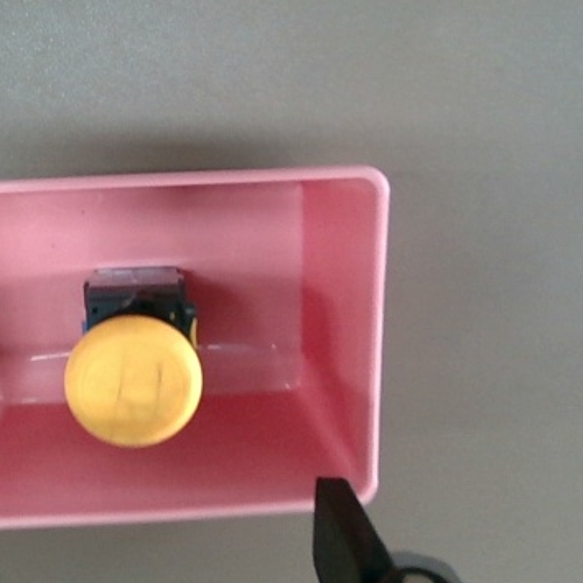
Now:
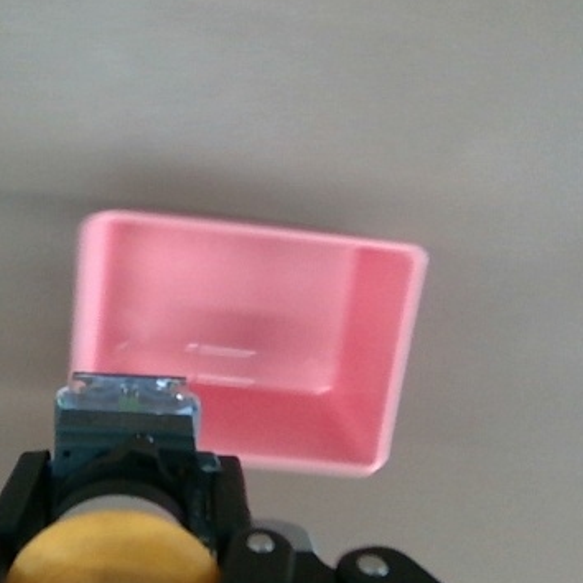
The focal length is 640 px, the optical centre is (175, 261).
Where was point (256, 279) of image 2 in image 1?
[172, 247]
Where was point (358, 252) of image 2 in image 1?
[300, 189]
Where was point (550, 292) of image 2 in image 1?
[575, 205]
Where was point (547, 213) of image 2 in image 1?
[556, 97]
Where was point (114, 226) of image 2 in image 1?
out of view
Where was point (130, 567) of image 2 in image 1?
moved
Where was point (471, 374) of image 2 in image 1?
[484, 331]
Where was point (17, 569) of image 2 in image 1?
on the gripper
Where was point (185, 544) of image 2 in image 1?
moved
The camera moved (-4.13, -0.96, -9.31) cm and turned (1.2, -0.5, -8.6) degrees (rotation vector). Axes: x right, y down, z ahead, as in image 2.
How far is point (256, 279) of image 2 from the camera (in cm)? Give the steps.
Match in image 1: (172, 247)
Lens distortion: small
With the camera's turn undone = (172, 247) rotated by (-1.2, 0.5, 8.6) degrees = (179, 260)
Parallax in x = 179 - 256 = -77 px
Pixels from centre = 179 - 175 = 4 px
Depth = (focal length * move right - pixels from centre * move ahead) / parallax = (640 * (-4.13) - 4 * (-9.31)) / (-77) = (-2643.2 - (-37.24)) / (-77) = -2605.96 / (-77) = 33.8 cm
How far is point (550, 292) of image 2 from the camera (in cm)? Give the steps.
Match in image 1: (575, 205)
Lens distortion: small
With the camera's turn undone = (575, 205) rotated by (-1.2, 0.5, 8.6) degrees = (585, 279)
Parallax in x = 585 - 550 = 35 px
Pixels from centre = 585 - 175 = 410 px
Depth = (focal length * move right - pixels from centre * move ahead) / parallax = (640 * (-4.13) - 410 * (-9.31)) / 35 = (-2643.2 - (-3817.1)) / 35 = 1173.9 / 35 = 33.5 cm
